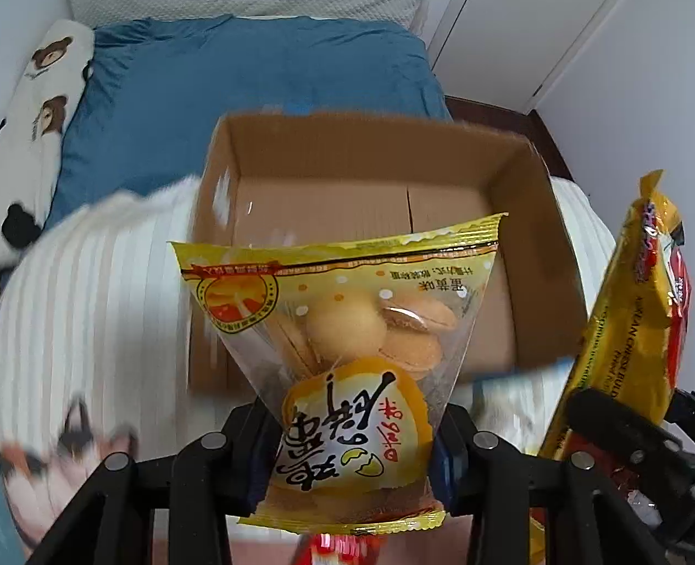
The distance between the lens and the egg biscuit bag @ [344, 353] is 8.9cm.
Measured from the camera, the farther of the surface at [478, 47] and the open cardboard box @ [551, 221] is the surface at [478, 47].
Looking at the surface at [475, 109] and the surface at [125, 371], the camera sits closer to the surface at [125, 371].
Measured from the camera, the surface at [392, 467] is 8.5cm away.
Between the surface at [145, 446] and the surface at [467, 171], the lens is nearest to the surface at [145, 446].
